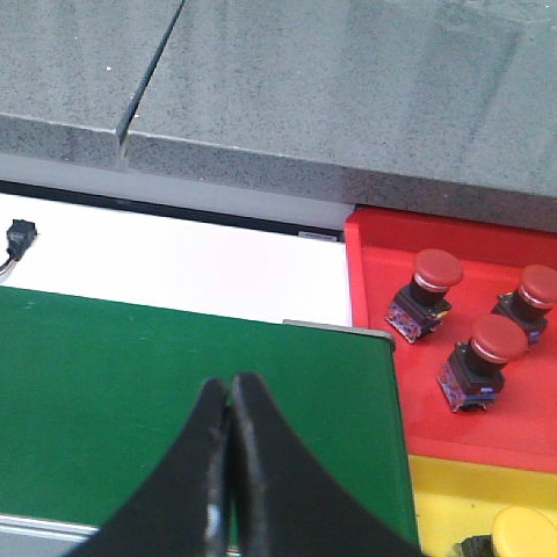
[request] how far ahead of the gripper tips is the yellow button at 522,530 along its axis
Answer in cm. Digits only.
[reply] 13.5
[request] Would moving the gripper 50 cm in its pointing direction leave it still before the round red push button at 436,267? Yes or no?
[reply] no
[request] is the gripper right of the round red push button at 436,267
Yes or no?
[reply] no
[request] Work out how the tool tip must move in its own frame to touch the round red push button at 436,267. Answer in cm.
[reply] right 15.5, down 8.4, forward 31.3
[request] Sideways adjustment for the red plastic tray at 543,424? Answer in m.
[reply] right 0.234
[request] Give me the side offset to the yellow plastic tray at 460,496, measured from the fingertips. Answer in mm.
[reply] right 152
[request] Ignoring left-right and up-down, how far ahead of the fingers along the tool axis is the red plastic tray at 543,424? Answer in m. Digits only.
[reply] 0.269
